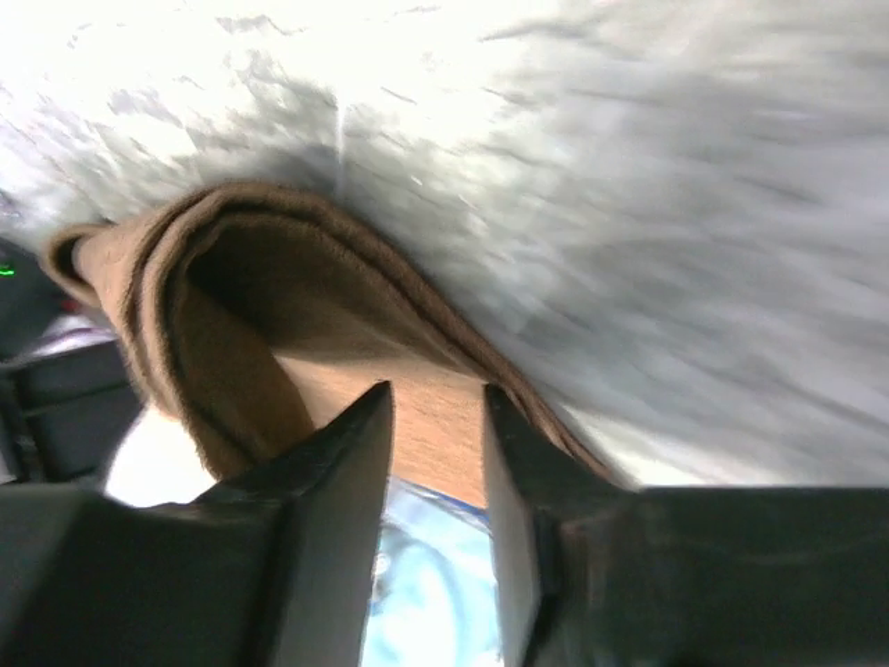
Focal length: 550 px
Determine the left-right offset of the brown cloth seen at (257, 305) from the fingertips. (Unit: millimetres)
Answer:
51 left
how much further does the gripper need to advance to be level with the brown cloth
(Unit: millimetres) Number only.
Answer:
23
